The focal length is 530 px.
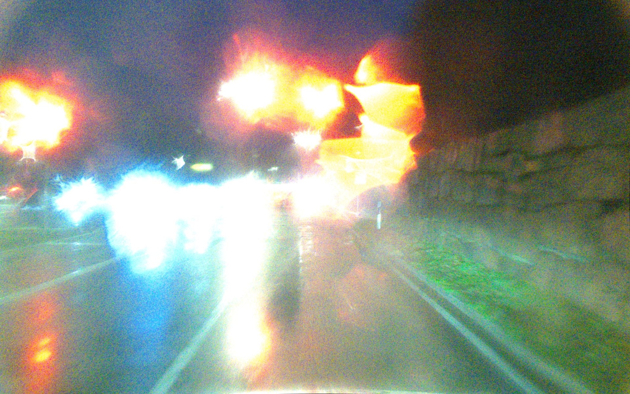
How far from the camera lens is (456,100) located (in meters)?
23.7

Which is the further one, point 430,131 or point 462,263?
point 430,131

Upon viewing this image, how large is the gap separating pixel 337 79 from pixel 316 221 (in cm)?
736

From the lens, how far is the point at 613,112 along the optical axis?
5.94 meters

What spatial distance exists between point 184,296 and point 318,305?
6.28ft

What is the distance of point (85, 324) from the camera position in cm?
608

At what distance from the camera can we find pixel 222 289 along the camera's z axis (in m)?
8.24

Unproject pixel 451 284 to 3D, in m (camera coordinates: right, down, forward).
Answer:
(2.04, 1.34, 8.19)

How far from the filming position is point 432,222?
525 inches

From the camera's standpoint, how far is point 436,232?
13116mm

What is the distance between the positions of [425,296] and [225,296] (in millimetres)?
3015

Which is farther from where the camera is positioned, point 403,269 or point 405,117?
point 405,117

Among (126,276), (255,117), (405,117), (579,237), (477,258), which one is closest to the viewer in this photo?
(579,237)

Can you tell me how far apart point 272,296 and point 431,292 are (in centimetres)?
266

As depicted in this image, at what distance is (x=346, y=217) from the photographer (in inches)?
1135

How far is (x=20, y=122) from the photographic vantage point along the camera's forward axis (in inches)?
1754

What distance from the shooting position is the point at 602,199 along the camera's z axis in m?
6.10

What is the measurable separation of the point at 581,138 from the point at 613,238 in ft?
4.82

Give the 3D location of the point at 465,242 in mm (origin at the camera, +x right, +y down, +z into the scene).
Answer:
(2976, 959, 10868)

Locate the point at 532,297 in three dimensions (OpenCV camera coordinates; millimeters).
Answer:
(2737, 1277, 6844)

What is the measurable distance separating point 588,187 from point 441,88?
59.7 ft

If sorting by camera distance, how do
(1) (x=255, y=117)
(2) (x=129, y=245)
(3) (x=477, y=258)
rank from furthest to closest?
1. (1) (x=255, y=117)
2. (2) (x=129, y=245)
3. (3) (x=477, y=258)

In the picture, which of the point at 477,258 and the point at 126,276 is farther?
the point at 477,258
